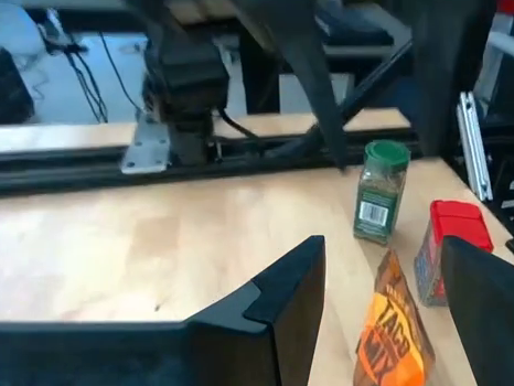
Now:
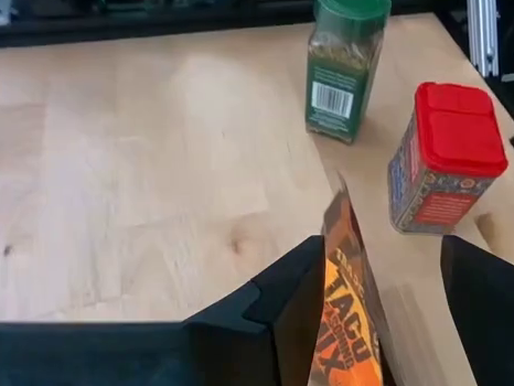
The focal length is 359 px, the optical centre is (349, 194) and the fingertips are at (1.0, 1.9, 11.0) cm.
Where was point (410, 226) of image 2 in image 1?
[434, 300]
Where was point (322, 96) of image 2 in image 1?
[367, 211]
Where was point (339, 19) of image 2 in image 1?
[379, 163]
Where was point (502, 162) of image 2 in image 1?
[489, 247]
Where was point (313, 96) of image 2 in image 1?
[361, 211]
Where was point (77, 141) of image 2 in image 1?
[199, 240]
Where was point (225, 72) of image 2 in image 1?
[295, 198]
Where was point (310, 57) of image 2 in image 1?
[360, 187]
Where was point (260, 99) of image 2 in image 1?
[321, 216]
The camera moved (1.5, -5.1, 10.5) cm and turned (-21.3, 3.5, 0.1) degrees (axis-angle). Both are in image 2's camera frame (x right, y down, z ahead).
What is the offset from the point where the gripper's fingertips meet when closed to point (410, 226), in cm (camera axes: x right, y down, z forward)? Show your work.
Same point in image 1: (434, 300)
Lens distortion: small
With the camera's turn undone = (434, 300) rotated by (21.3, -3.5, -0.1) degrees = (408, 163)
Shift in y = 163 − 226 = -63 px
Pixels from centre = 163 − 194 = -31 px
Depth = (focal length × move down − pixels from centre × move ahead) / shift = (359 × (-5.1) − (-31) × 10.5) / (-63) = (-1830.9 − (-325.5)) / (-63) = -1505.4 / (-63) = 23.9 cm
Right of the camera = (x − centre x) × depth / focal length = (410 − 349) × 23.9 / 359 = 4.1 cm
Down from the camera = (y − centre y) × depth / focal length = (226 − 194) × 23.9 / 359 = 2.1 cm
Offset = (right, down, depth) − fingertips = (4.1, 2.1, 23.9) − (1.0, 1.9, 11.0) = (3.1, 0.2, 12.9) cm
Between the fingers? no
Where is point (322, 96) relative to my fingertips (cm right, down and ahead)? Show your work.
Same point in image 1: (367, 211)
Lens distortion: small
With the camera's turn undone = (367, 211) rotated by (21.3, -3.5, -0.1) degrees = (345, 73)
Shift in x = 345 − 322 = 23 px
Pixels from centre = 345 − 349 = -4 px
Depth = (focal length × move right − pixels from centre × move ahead) / shift = (359 × 1.5 − (-4) × 10.5) / 23 = (538.5 − (-42)) / 23 = 580.5 / 23 = 25.2 cm
Right of the camera = (x − centre x) × depth / focal length = (322 − 349) × 25.2 / 359 = -1.9 cm
Down from the camera = (y − centre y) × depth / focal length = (96 − 194) × 25.2 / 359 = -6.9 cm
Offset = (right, down, depth) − fingertips = (-1.9, -6.9, 25.2) − (1.0, 1.9, 11.0) = (-2.9, -8.8, 14.2) cm
Between the fingers? no
